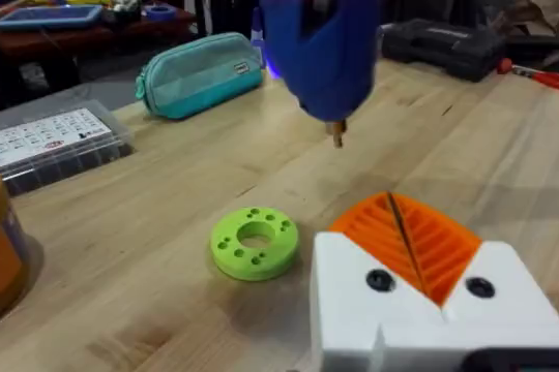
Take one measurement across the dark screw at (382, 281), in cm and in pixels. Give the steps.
Real size ~ 1.0 cm
Edge pixels: (366, 281), (393, 281)
Apparent size = 393 - 366 = 27 px
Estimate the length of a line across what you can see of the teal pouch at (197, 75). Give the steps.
Real size ~ 10.3 cm
Edge pixels: (185, 44), (210, 106)
Apparent size = sqrt((210 - 185)**2 + (106 - 44)**2) = 67 px
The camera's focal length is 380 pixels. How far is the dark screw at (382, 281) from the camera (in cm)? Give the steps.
Distance from the camera = focal length * real size / apparent size = 380 * 1.0 / 27 = 14.1 cm
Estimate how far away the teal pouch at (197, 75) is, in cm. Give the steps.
Distance from the camera = focal length * real size / apparent size = 380 * 10.3 / 67 = 58.4 cm
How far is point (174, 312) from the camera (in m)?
0.328
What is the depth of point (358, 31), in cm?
15.4
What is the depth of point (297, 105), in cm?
66.5
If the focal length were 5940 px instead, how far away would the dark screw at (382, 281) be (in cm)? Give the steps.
Distance from the camera = focal length * real size / apparent size = 5940 * 1.0 / 27 = 220.0 cm
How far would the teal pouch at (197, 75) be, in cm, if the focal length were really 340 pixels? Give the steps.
Distance from the camera = focal length * real size / apparent size = 340 * 10.3 / 67 = 52.3 cm
